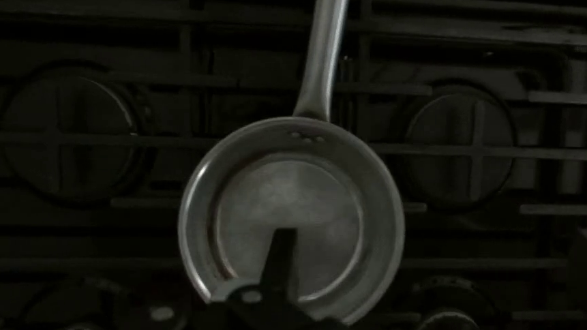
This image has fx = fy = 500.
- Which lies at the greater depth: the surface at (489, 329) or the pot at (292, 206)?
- the surface at (489, 329)
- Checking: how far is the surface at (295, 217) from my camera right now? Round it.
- 17 inches
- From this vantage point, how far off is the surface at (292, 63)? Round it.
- 19 inches
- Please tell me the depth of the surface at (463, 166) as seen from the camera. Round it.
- 18 inches
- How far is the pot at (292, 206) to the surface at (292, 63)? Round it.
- 5 inches
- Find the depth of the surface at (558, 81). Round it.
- 19 inches
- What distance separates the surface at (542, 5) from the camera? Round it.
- 18 inches
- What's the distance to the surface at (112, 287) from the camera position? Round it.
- 19 inches
